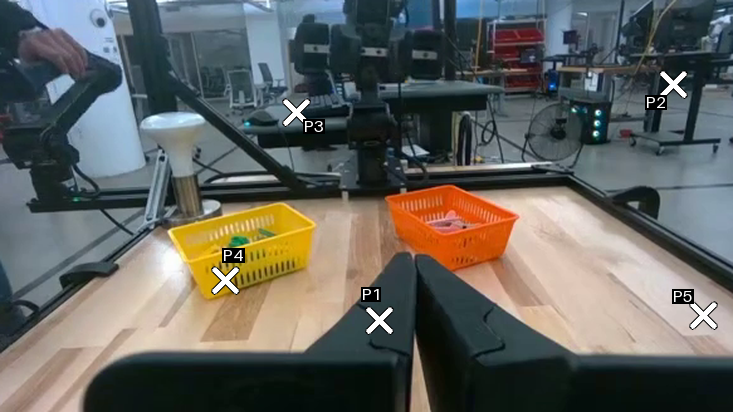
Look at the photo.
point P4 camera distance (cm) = 46
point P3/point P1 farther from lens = point P3
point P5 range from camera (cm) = 38
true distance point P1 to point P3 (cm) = 142
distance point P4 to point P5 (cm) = 48
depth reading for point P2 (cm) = 438
